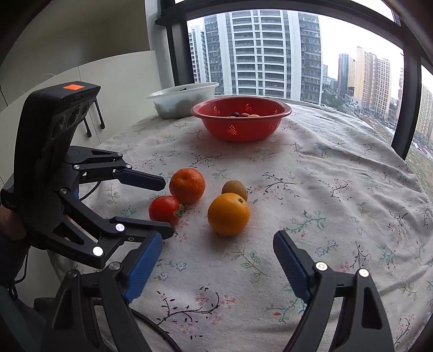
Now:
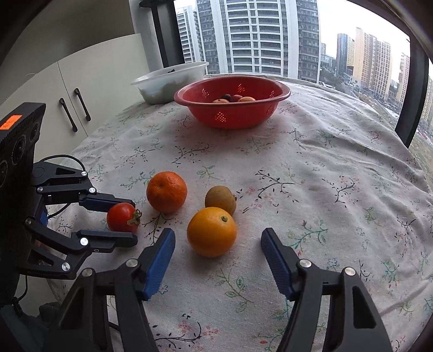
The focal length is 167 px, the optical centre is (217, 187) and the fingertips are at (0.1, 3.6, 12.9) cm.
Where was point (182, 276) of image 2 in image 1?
[200, 255]
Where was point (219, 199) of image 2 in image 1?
[235, 189]
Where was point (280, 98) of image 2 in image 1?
[283, 115]
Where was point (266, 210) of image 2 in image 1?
[272, 202]
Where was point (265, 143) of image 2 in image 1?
[270, 153]
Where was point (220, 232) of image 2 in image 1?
[237, 210]
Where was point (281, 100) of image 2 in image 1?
[283, 116]
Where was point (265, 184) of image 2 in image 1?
[271, 182]
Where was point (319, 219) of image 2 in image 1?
[317, 210]
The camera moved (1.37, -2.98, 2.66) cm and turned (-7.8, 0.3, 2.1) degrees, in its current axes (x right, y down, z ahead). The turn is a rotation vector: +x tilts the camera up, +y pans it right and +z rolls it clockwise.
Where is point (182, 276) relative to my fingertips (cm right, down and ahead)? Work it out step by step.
Same point in image 1: (200, 255)
Lens distortion: too large to triangulate
Estimated depth ≈ 11.2 cm
Right of the camera ≈ -2.7 cm
Down from the camera ≈ 6.8 cm
From the fingertips = (right, down, depth) - fingertips = (-2.7, 6.8, 11.2) - (0.1, 3.6, 12.9) = (-2.8, 3.2, -1.7) cm
Is that point where the fingertips would close? no
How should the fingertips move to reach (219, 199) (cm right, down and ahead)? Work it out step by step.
Same point in image 1: (235, 189)
Lens distortion: small
Corrected for the turn = (235, 189) rotated by (7.8, -0.3, -2.1) degrees = (234, 166)
Shift in y = 166 - 199 = -33 px
Pixels from centre = 166 - 187 = -21 px
Depth = (focal length · move down - pixels from centre · move ahead) / shift = (167 · (-2.98) - (-21) · 2.66) / (-33) = (-497.66 - (-55.86)) / (-33) = -441.8 / (-33) = 13.4 cm
Right of the camera = (x - centre x) · depth / focal length = (219 - 217) · 13.4 / 167 = 0.2 cm
Down from the camera = (y - centre y) · depth / focal length = (199 - 187) · 13.4 / 167 = 1.0 cm
From the fingertips = (right, down, depth) - fingertips = (0.2, 1.0, 13.4) - (0.1, 3.6, 12.9) = (0.1, -2.6, 0.5) cm
Is that point where the fingertips would close? no
